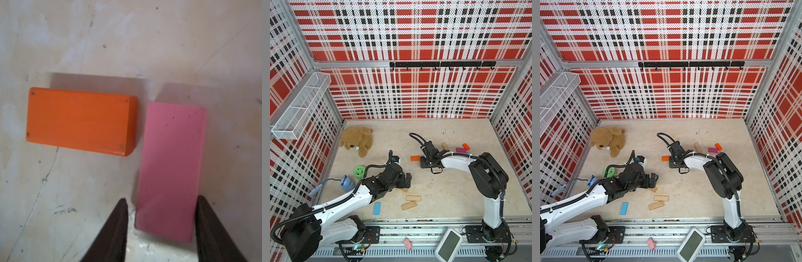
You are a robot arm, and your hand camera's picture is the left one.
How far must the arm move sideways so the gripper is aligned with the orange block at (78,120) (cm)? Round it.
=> 4 cm to the left
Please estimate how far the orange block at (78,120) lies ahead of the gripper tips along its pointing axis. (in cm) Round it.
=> 2 cm
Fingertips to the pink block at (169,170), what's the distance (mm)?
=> 26 mm
